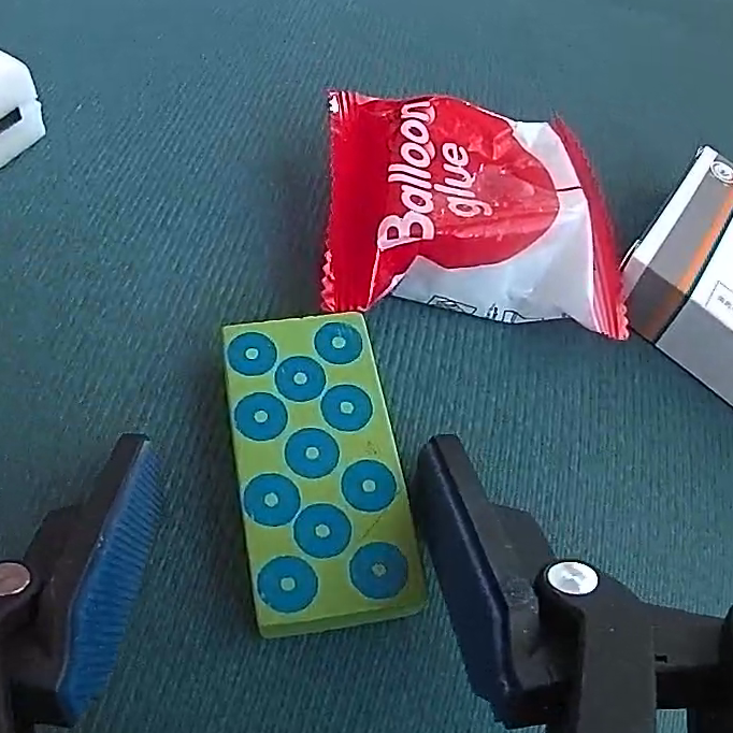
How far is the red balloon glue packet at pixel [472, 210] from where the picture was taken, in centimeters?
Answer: 13.9cm.
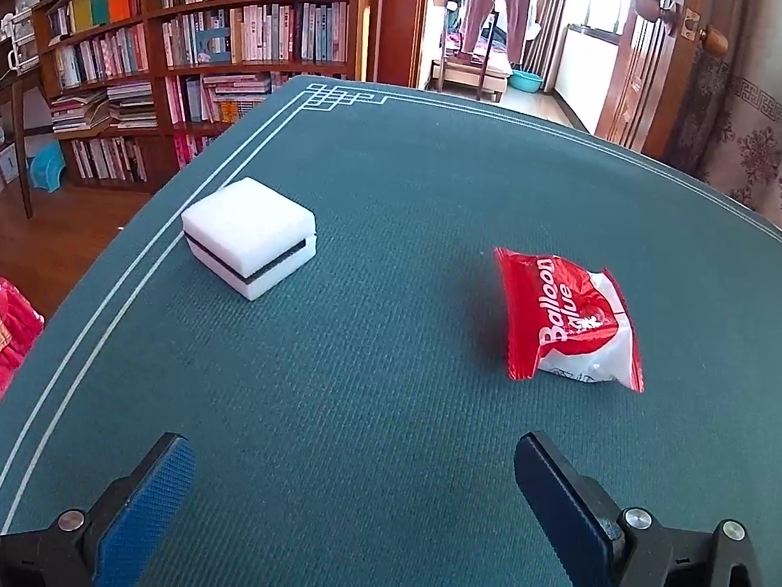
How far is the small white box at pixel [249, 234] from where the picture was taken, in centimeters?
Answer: 16.4cm.
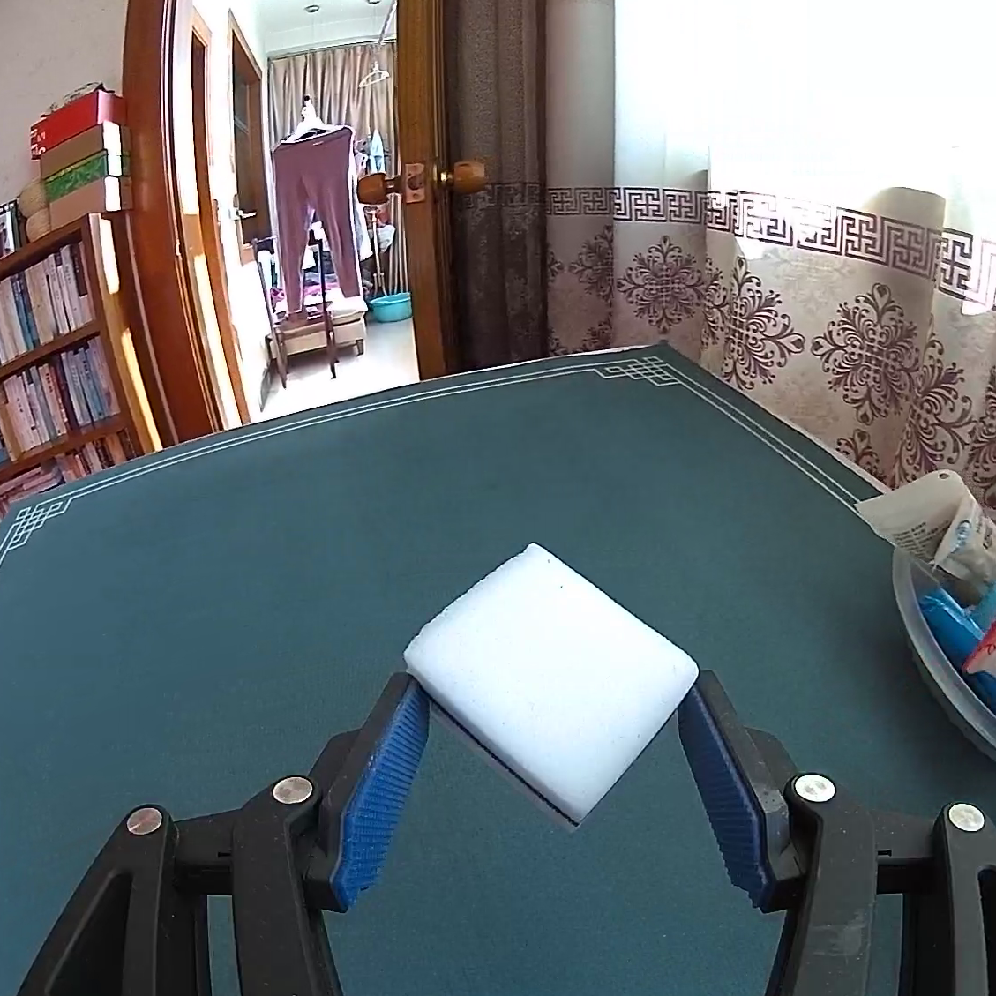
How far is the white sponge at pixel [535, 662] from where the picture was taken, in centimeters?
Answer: 11.2cm.
